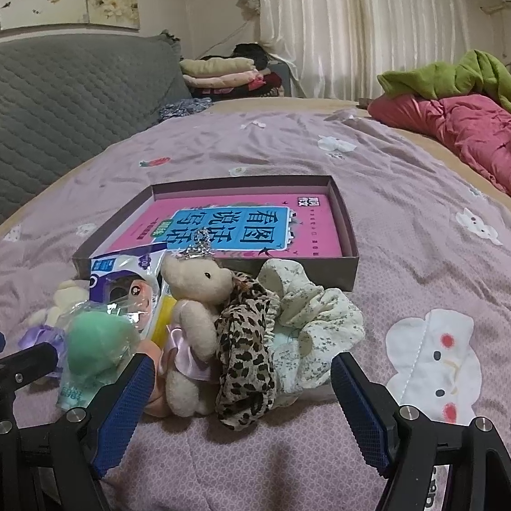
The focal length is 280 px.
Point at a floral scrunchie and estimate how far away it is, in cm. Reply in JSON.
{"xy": [318, 329], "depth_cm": 16.3}
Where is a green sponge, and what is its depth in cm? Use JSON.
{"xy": [96, 339], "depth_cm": 15.7}
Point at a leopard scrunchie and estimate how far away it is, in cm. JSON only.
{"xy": [245, 357], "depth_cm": 13.9}
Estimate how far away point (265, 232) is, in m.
0.33
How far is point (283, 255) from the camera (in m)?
0.29
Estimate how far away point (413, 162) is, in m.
0.49
